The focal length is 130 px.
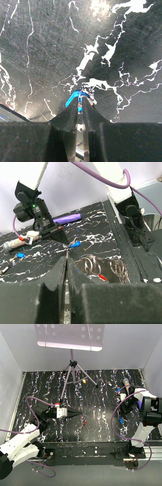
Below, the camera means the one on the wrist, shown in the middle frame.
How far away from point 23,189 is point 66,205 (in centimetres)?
36.3

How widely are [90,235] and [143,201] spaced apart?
284mm

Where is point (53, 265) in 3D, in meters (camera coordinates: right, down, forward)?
(-0.110, 0.091, 0.521)

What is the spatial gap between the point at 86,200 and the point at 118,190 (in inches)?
13.77

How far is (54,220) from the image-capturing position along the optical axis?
0.678 meters

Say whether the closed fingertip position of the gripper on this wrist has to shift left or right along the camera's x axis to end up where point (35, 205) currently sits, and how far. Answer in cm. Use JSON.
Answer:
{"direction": "left", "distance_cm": 14.0}

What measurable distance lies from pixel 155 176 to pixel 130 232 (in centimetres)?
39.2

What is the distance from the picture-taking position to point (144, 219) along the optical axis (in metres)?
0.551

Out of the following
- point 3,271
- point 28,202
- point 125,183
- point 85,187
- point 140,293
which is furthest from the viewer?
point 85,187

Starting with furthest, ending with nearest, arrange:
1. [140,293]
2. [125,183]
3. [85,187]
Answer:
[85,187] > [125,183] > [140,293]

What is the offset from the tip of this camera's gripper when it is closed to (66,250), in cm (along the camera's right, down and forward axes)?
(-4.5, 1.4, 40.5)

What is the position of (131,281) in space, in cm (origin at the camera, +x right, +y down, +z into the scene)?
(14.7, 11.2, 39.7)

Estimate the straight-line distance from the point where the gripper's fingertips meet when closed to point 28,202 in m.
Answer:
0.348

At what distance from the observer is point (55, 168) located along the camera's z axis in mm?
601

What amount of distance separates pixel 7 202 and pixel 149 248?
0.723 m

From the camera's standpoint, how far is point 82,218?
2.203ft

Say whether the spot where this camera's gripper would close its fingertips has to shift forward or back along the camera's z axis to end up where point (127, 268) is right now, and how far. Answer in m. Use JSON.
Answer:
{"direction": "forward", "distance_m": 0.280}

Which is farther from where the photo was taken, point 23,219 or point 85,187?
point 85,187

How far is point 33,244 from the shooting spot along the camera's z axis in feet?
2.155

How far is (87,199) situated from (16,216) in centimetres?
39.4

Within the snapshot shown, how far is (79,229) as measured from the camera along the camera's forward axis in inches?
24.45

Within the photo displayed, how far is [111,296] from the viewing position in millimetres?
32

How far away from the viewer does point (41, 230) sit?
48.3 cm

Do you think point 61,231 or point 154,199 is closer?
point 61,231

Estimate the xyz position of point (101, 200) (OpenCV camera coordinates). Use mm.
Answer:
(110, -233, 736)

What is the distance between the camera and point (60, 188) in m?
0.670

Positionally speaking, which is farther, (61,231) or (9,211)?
(9,211)
